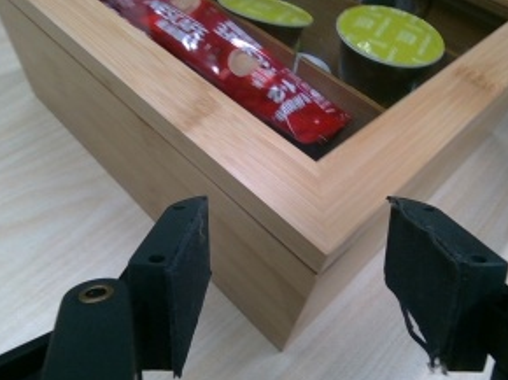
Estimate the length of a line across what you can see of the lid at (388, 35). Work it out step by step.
True size ≈ 5.3 cm
Endpoints: (338, 19), (442, 54)
Apparent size = sqrt((442 - 338)^2 + (54 - 19)^2) = 110 px
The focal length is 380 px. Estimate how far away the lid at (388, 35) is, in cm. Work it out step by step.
Depth = focal length * true size / apparent size = 380 * 5.3 / 110 = 18.3 cm
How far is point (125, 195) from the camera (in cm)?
21.1
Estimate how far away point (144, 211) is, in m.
0.205
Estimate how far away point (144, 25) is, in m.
0.176
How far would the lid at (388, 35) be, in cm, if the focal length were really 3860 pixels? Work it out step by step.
Depth = focal length * true size / apparent size = 3860 * 5.3 / 110 = 186.0 cm
